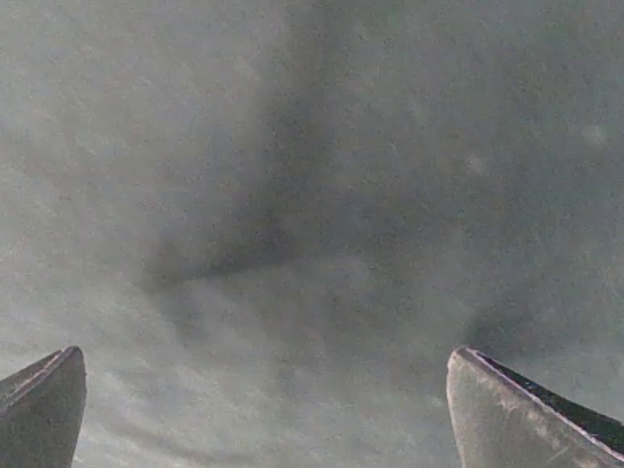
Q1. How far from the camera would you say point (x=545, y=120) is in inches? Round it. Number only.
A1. 5

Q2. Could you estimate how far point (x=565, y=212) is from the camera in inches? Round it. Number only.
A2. 5

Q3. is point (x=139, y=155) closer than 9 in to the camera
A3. Yep.

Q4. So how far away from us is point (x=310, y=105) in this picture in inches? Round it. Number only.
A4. 5

